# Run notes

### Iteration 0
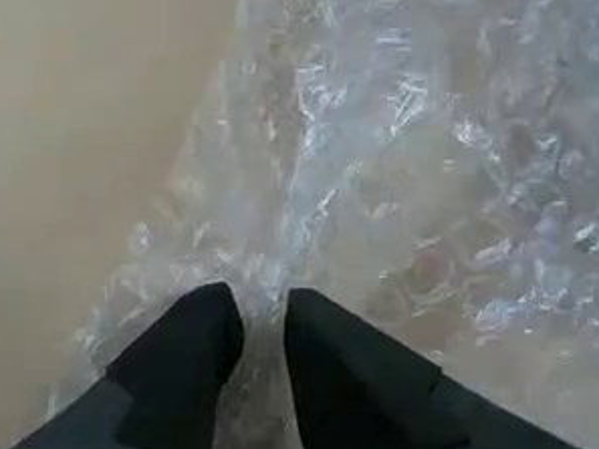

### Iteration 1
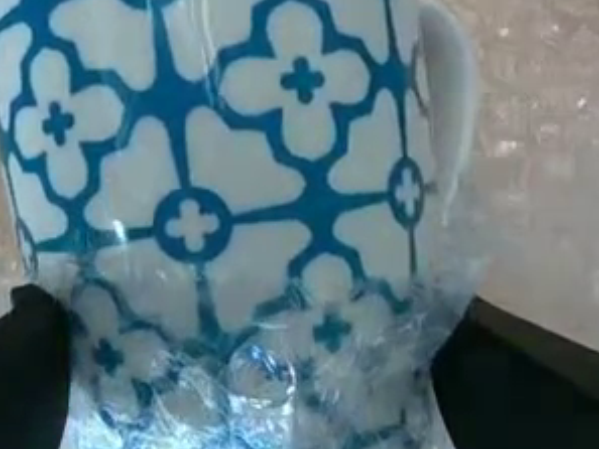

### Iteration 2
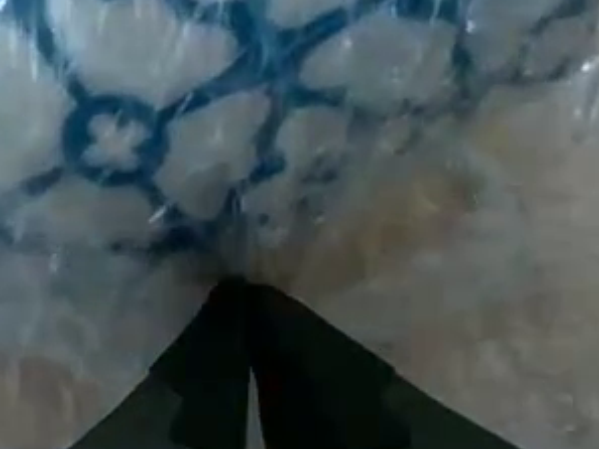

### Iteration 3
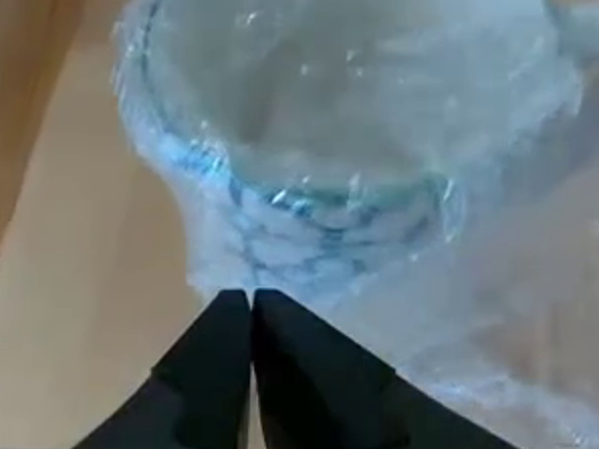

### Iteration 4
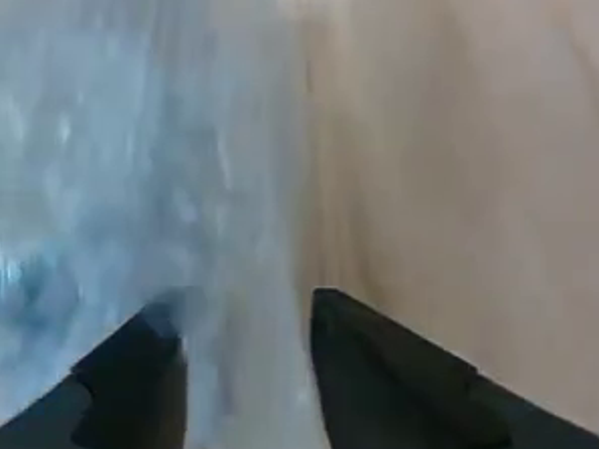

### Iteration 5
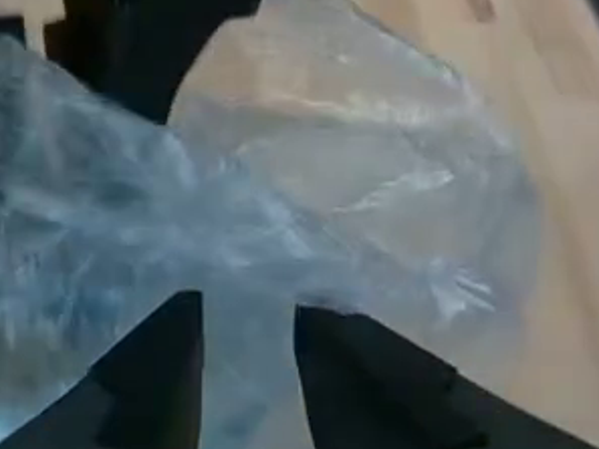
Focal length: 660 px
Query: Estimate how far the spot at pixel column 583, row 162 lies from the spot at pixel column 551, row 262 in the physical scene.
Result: Taking depth into account, the spot at pixel column 551, row 262 and the spot at pixel column 583, row 162 are 0.066 metres apart.
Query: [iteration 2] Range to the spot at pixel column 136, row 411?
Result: The camera's distance to the spot at pixel column 136, row 411 comes out to 0.064 metres.
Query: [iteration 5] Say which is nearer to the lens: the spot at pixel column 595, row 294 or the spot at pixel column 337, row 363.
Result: Of the spot at pixel column 595, row 294 and the spot at pixel column 337, row 363, the shallower in depth is the spot at pixel column 337, row 363.
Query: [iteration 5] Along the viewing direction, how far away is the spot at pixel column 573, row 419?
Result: Relative to the camera, the spot at pixel column 573, row 419 sits at a depth of 0.260 metres.
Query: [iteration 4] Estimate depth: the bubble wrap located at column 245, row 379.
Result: Judging by eye, the bubble wrap located at column 245, row 379 is 0.212 metres from the camera.
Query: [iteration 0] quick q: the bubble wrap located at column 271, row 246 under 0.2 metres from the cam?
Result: Yes
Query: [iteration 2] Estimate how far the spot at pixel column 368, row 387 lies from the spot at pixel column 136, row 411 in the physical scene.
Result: The distance of the spot at pixel column 136, row 411 from the spot at pixel column 368, row 387 is about 0.025 metres.
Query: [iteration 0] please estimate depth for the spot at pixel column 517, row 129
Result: Looking through the camera, the spot at pixel column 517, row 129 is about 0.129 metres away.
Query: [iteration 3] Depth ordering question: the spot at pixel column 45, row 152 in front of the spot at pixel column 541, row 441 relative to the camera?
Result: No
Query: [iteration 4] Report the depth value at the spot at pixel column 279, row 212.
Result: Along the camera's viewing axis, the spot at pixel column 279, row 212 is 0.253 metres out.
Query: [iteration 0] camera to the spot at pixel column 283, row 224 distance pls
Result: The spot at pixel column 283, row 224 is at a depth of 0.111 metres.
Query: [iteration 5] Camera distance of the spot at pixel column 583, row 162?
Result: From the lens, the spot at pixel column 583, row 162 is about 0.338 metres away.
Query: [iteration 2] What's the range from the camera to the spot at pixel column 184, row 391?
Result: Looking through the camera, the spot at pixel column 184, row 391 is about 0.069 metres away.
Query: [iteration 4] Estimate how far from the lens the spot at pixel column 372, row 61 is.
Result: The z-distance from the camera to the spot at pixel column 372, row 61 is 0.296 metres.
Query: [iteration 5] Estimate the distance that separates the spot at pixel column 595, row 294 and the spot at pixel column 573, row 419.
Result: The vector from the spot at pixel column 595, row 294 to the spot at pixel column 573, row 419 has a length of 0.059 metres.
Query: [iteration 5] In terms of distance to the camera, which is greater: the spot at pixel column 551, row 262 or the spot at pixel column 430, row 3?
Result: Of the two, the spot at pixel column 551, row 262 and the spot at pixel column 430, row 3, the farther is the spot at pixel column 430, row 3.
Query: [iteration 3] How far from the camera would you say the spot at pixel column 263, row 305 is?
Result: The spot at pixel column 263, row 305 lies at roughly 0.099 metres from the camera.
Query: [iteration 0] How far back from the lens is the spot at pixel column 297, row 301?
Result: The spot at pixel column 297, row 301 lies at roughly 0.102 metres from the camera.
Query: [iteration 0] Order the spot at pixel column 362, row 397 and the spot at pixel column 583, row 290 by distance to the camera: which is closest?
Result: Between the spot at pixel column 362, row 397 and the spot at pixel column 583, row 290, the one more in the foreground is the spot at pixel column 362, row 397.
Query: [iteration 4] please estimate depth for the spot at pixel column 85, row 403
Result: Along the camera's viewing axis, the spot at pixel column 85, row 403 is 0.064 metres out.
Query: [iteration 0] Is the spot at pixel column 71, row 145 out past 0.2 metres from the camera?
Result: No
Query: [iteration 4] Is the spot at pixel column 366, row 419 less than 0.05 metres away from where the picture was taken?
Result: No
